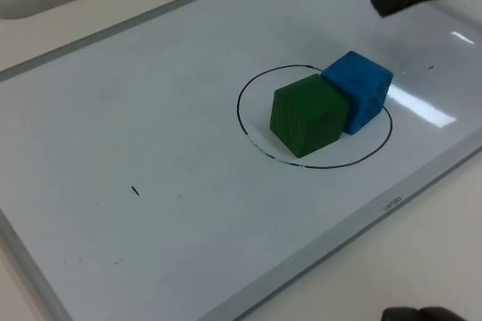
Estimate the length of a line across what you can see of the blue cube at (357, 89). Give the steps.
Real size ≈ 6.7 cm
Edge pixels: (334, 62), (377, 113)
Size in pixels = sqrt((377 - 334)^2 + (113 - 62)^2) = 67 px
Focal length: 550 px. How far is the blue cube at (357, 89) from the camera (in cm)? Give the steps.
Depth = focal length * real size / size in pixels = 550 * 6.7 / 67 = 55.0 cm
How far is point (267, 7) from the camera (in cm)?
68.6
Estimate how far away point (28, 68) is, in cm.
61.9
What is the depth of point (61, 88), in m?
0.596
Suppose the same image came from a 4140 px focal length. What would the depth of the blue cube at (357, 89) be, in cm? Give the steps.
Depth = focal length * real size / size in pixels = 4140 * 6.7 / 67 = 414.0 cm
